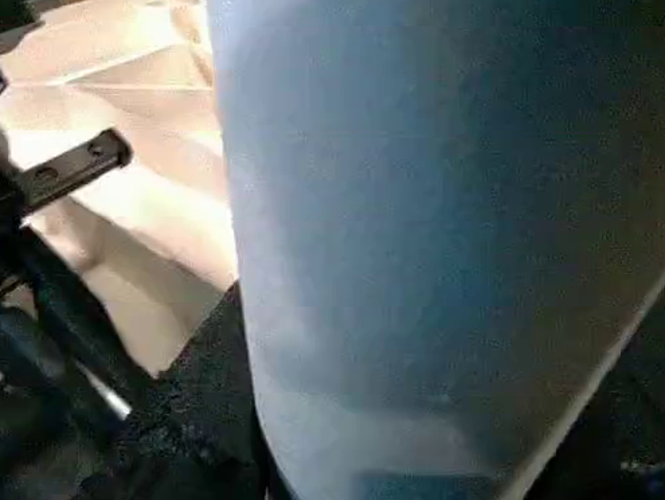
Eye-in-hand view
Input: farther from camera: the point at 246,415 than the leaning leg @ 450,211?
(A) No
(B) Yes
Output: (B) Yes
Input: Please identify which of the point at 411,464 and the point at 11,344 is nearest the camera.
(A) the point at 11,344
(B) the point at 411,464
Output: (B) the point at 411,464
Input: What's the camera depth reading for the point at 233,448?
(A) 4.3 centimetres
(B) 6.6 centimetres
Output: (B) 6.6 centimetres
Input: depth of the point at 421,367
(A) 2.9 centimetres
(B) 1.7 centimetres
(C) 5.2 centimetres
(D) 1.0 centimetres
Output: (C) 5.2 centimetres
Input: The point at 51,186 to the leaning leg @ 450,211, how far?
(A) 21.3 centimetres
(B) 46.2 centimetres
(C) 100.3 centimetres
(D) 9.8 centimetres
Output: (A) 21.3 centimetres
